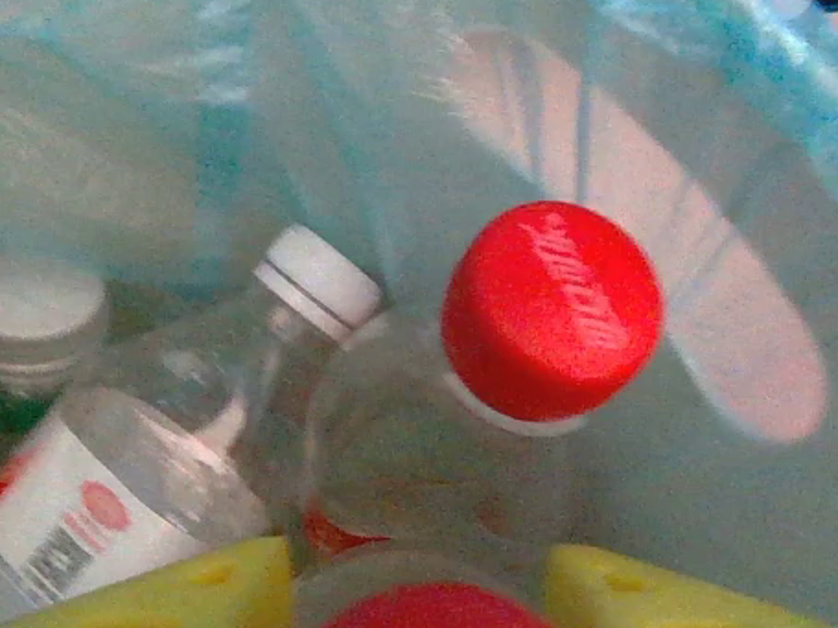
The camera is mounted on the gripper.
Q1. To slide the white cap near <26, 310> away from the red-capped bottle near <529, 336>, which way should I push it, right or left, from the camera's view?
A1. Left

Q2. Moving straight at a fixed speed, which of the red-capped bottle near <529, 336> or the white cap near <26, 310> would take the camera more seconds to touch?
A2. The white cap

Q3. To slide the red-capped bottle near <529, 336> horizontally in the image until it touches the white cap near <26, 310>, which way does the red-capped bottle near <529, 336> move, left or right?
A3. Left

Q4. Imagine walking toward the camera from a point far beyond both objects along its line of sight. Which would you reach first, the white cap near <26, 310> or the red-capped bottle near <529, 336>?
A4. The white cap

